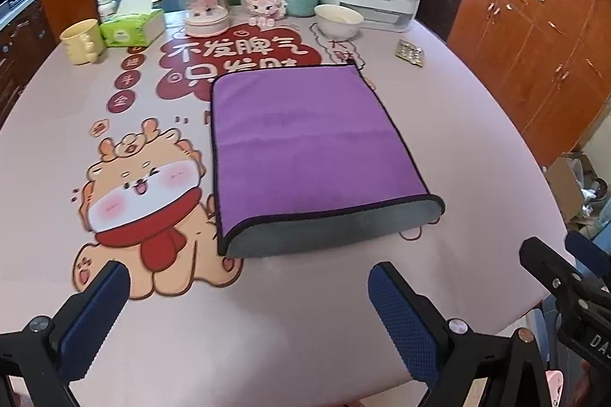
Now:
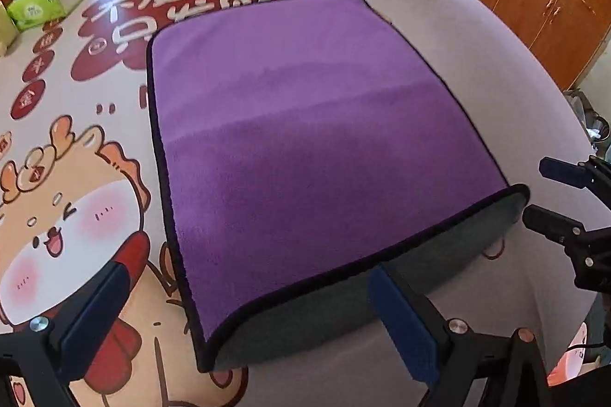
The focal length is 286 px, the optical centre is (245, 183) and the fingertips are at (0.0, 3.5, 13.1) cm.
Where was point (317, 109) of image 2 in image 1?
[310, 138]
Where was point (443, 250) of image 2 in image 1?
[366, 219]
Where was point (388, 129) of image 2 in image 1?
[351, 154]
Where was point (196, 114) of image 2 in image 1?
[238, 132]
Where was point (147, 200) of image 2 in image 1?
[204, 172]
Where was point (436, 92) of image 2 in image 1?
[390, 137]
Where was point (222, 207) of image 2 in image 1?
[245, 180]
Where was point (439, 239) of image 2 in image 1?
[369, 212]
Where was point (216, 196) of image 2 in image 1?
[243, 174]
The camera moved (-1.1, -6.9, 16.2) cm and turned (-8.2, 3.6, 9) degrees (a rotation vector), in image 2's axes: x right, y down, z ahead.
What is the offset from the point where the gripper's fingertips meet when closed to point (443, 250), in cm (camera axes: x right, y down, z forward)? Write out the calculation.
In image 1: (366, 219)
Lens distortion: too large to triangulate
Depth by eye ≈ 15.6 cm
Right of the camera ≈ 13.5 cm
Down from the camera ≈ 4.6 cm
Offset = (right, down, depth) - fingertips = (13.5, 4.6, 15.6) - (0.0, 3.5, 13.1) = (13.5, 1.1, 2.5) cm
Between the fingers? no
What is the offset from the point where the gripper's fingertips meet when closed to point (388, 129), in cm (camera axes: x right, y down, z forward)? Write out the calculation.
In image 1: (351, 154)
Lens distortion: too large to triangulate
Depth by eye ≈ 21.2 cm
Right of the camera ≈ 11.8 cm
Down from the camera ≈ -4.5 cm
Offset = (right, down, depth) - fingertips = (11.8, -4.5, 21.2) - (0.0, 3.5, 13.1) = (11.8, -8.0, 8.1) cm
Between the fingers? no
